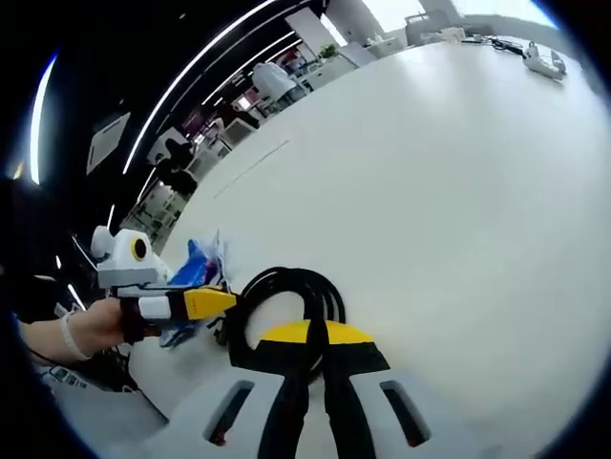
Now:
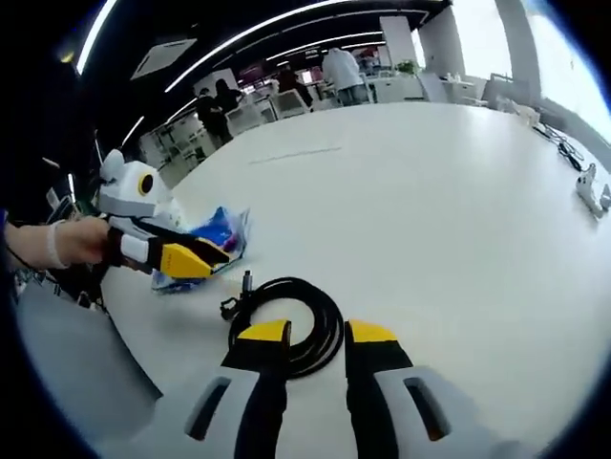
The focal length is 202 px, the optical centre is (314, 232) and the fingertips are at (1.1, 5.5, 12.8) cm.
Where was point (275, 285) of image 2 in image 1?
[255, 285]
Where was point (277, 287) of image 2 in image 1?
[258, 286]
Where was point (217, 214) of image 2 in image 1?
[190, 249]
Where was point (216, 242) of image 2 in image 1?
[198, 276]
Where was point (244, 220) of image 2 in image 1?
[216, 241]
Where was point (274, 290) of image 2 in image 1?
[257, 292]
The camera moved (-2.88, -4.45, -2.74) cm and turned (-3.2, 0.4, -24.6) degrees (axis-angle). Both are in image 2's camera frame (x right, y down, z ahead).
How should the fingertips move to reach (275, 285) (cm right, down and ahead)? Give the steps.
Same point in image 1: (255, 285)
Lens distortion: small
Corrected for the turn = (255, 285) rotated by (3.2, -0.4, 24.6) degrees = (240, 244)
Disparity in y = 244 - 285 = -41 px
Pixels from centre = 244 - 232 = 12 px
Depth = (focal length · move down - pixels from centre · move ahead) / disparity = (202 · (-4.45) - 12 · (-2.74)) / (-41) = (-898.9 - (-32.88)) / (-41) = -866.02 / (-41) = 21.1 cm
Right of the camera ≈ -4.3 cm
Down from the camera ≈ 5.8 cm
From the fingertips = (right, down, depth) - fingertips = (-4.3, 5.8, 21.1) - (1.1, 5.5, 12.8) = (-5.4, 0.3, 8.3) cm
Between the fingers? no
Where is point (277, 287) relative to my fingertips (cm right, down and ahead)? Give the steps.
Same point in image 1: (258, 286)
Lens distortion: small
Corrected for the turn = (258, 286) rotated by (3.2, -0.4, 24.6) degrees = (242, 246)
Disparity in y = 246 - 287 = -41 px
Pixels from centre = 246 - 232 = 14 px
Depth = (focal length · move down - pixels from centre · move ahead) / disparity = (202 · (-4.45) - 14 · (-2.74)) / (-41) = (-898.9 - (-38.36)) / (-41) = -860.54 / (-41) = 21.0 cm
Right of the camera ≈ -4.1 cm
Down from the camera ≈ 6.0 cm
From the fingertips = (right, down, depth) - fingertips = (-4.1, 6.0, 21.0) - (1.1, 5.5, 12.8) = (-5.2, 0.5, 8.2) cm
Between the fingers? no
